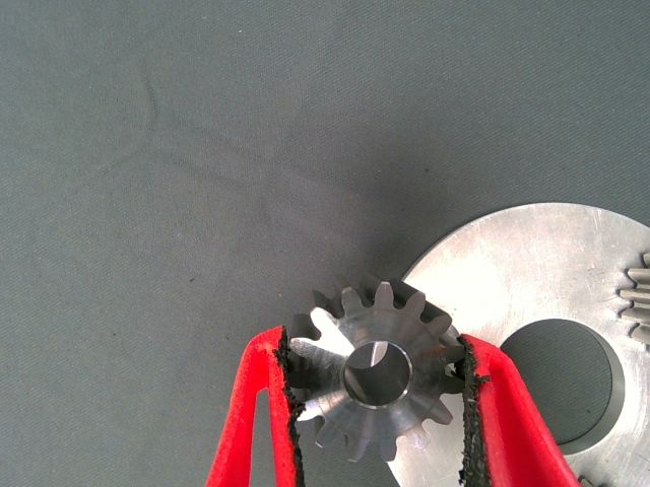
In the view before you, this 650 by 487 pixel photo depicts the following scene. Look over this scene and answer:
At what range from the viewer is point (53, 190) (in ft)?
0.516

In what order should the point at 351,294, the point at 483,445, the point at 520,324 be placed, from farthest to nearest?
1. the point at 520,324
2. the point at 351,294
3. the point at 483,445

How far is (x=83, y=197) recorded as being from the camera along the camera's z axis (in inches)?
6.19

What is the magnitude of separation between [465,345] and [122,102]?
6.10 inches

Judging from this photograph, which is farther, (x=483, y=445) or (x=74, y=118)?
(x=74, y=118)

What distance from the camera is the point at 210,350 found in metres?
0.155

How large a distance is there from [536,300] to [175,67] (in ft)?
0.545

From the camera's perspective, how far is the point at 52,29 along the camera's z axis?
15.8 cm

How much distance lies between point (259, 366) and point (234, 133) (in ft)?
0.338

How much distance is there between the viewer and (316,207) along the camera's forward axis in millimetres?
154

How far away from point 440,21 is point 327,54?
0.046m

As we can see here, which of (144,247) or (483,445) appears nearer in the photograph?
(483,445)

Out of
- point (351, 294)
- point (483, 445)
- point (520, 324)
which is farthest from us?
point (520, 324)

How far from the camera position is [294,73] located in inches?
6.10

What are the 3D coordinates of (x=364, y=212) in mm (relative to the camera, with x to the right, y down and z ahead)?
(12, -14, 154)

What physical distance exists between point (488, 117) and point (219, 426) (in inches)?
6.34

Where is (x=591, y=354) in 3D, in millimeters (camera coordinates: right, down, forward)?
(100, 41, 151)

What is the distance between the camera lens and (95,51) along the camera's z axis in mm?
157

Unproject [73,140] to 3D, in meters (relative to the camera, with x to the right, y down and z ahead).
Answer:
(-0.104, -0.043, 0.157)

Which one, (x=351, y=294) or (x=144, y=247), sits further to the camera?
(x=144, y=247)

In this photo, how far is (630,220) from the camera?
0.145m

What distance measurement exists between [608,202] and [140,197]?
0.604 feet

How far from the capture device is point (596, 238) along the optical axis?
0.475 feet
